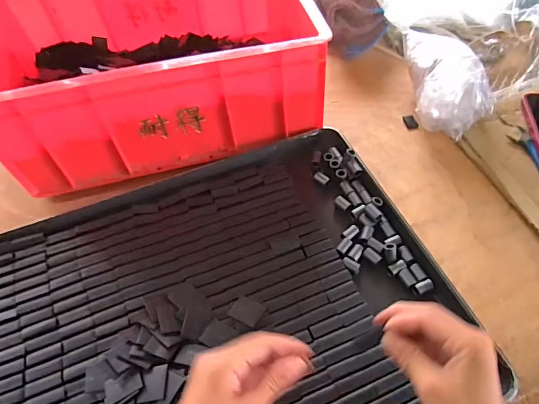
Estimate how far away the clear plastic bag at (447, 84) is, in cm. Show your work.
Endpoints: (453, 36), (454, 140)
Actual span ≈ 15.0 cm
Span in the image = √((454 - 453)² + (140 - 36)²) = 104 px
Focal length ≈ 410 px
Distance = focal length · actual span / span in the image = 410 · 15.0 / 104 = 59.1 cm
